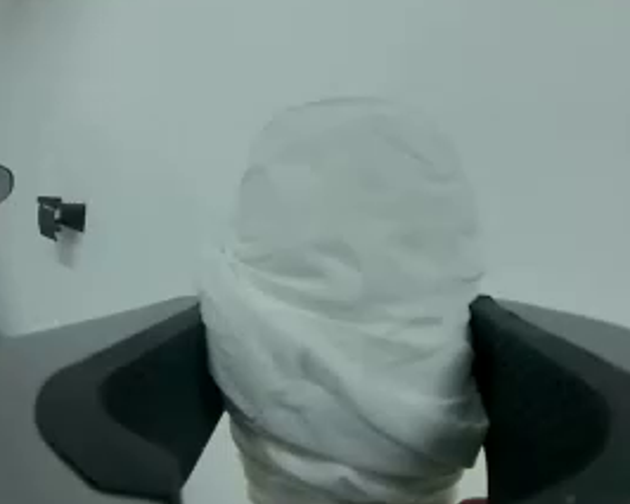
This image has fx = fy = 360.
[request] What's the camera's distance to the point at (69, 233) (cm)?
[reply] around 124.6 cm
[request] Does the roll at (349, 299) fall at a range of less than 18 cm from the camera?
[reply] yes
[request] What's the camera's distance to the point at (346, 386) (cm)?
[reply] around 8.9 cm
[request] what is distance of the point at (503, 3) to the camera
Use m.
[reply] around 0.575 m
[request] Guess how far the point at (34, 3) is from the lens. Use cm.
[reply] around 142.5 cm
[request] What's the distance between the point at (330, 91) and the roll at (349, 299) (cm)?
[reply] around 77.4 cm
